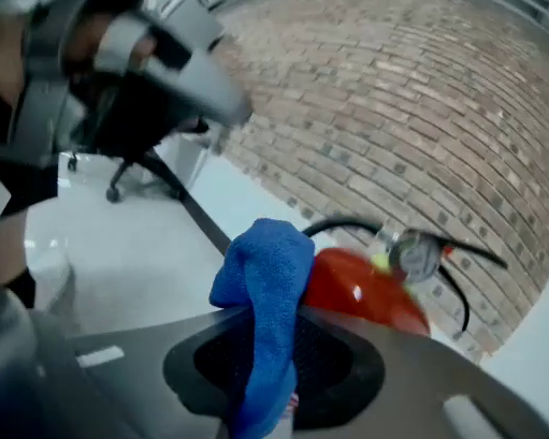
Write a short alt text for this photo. Gripper with blue cloth near a brick wall
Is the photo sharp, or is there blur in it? The photo is somewhat blurry, especially the dark object at the upper left.
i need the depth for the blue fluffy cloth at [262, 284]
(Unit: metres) 0.094 meters
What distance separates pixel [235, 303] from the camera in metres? 0.100 meters
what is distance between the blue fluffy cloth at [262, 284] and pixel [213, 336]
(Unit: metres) 0.041 meters
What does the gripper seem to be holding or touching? A blue cloth
